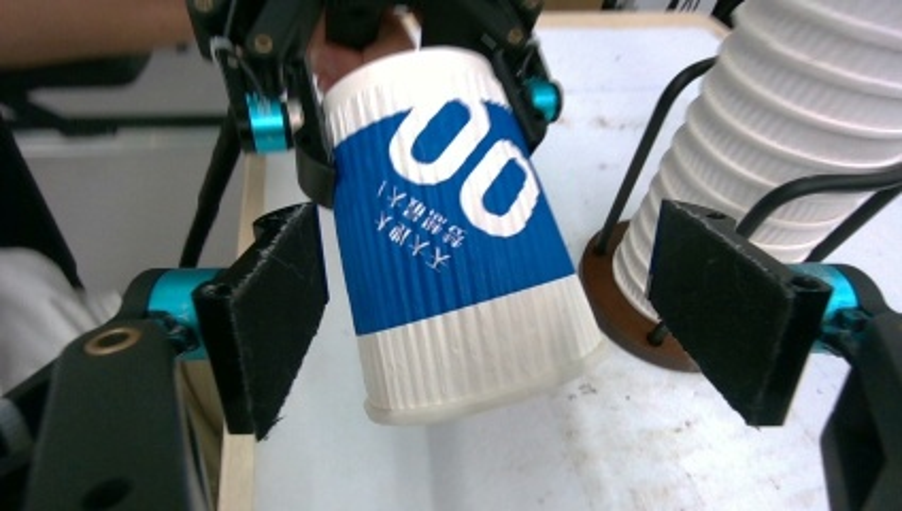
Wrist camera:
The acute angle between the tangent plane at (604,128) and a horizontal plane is 0 degrees.
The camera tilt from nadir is 41 degrees.
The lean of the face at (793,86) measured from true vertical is 3 degrees.
